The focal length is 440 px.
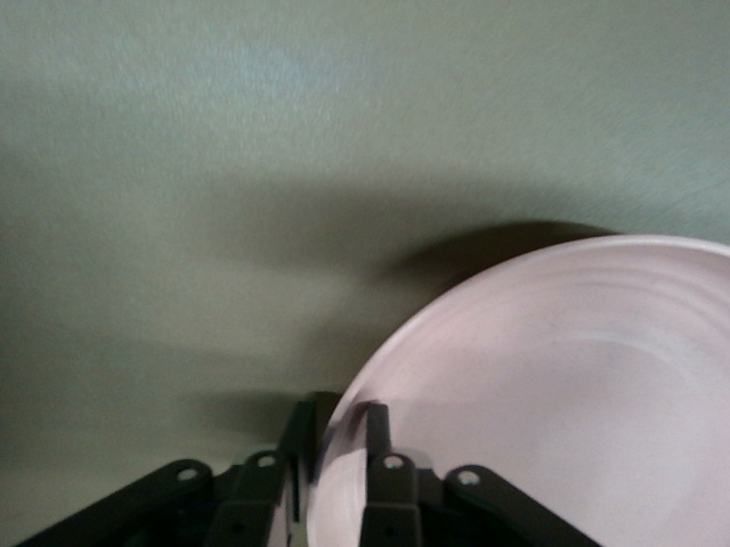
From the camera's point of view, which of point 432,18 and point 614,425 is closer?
point 432,18

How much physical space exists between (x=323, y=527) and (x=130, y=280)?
102 millimetres

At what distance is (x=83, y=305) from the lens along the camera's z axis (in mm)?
147

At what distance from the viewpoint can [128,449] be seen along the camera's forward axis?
0.529 ft

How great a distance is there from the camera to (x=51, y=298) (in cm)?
14.6

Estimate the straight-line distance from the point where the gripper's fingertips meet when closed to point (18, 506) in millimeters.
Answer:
124

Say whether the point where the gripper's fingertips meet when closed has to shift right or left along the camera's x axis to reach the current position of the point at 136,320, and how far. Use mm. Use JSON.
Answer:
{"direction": "left", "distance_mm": 68}

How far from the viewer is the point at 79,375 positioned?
0.153 m

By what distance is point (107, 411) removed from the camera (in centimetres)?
15.7

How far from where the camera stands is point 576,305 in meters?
0.138

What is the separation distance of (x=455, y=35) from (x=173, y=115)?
0.287 feet

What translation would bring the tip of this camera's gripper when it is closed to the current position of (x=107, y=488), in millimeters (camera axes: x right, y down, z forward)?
(-88, 17, 1)

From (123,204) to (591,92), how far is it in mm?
150

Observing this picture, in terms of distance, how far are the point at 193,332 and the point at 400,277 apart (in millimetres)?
73

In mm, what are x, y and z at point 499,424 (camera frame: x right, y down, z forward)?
(45, 50, 151)

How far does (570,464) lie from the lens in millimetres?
156

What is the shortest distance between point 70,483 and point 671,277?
0.722 feet

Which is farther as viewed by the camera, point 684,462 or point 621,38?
point 684,462

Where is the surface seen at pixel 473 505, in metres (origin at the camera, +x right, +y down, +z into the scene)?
(0.024, 0.052, 0.101)

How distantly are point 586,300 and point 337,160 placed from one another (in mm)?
89

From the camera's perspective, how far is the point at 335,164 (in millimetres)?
138

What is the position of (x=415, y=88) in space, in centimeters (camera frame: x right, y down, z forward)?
(1.4, -5.7, 13.3)

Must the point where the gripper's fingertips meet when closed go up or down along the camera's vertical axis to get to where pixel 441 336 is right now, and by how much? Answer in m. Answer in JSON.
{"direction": "up", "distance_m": 0.044}

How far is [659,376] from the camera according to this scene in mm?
148
